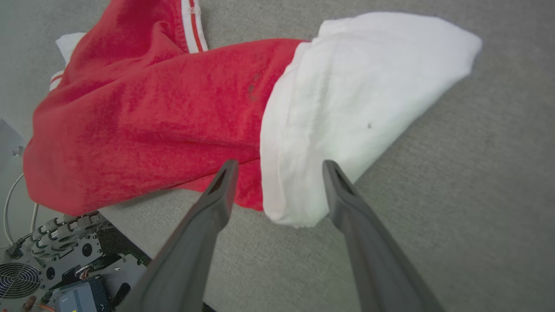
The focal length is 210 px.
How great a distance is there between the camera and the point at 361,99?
10.2 centimetres

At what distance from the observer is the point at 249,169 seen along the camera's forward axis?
152 millimetres

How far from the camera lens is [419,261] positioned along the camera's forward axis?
12.9 centimetres

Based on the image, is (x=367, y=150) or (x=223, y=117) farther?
(x=223, y=117)

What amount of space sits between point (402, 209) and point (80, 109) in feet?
0.73

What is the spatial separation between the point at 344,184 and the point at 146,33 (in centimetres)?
19.6

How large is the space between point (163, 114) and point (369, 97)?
0.414ft

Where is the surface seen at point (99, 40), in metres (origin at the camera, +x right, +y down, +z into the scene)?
(-0.140, -0.090, 0.160)

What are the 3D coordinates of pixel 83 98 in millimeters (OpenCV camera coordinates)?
(-133, -38, 139)

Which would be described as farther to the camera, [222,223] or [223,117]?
[223,117]

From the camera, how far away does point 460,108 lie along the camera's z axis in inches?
5.30

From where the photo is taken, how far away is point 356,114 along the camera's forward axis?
104 mm

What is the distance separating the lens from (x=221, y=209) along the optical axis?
0.08 meters

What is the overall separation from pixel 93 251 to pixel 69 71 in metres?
0.37

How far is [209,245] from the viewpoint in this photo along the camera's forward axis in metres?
0.07

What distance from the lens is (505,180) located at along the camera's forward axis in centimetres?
12.4

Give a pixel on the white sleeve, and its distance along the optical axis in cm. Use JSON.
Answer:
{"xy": [355, 95], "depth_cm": 10.2}

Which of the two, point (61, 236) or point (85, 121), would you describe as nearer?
point (85, 121)
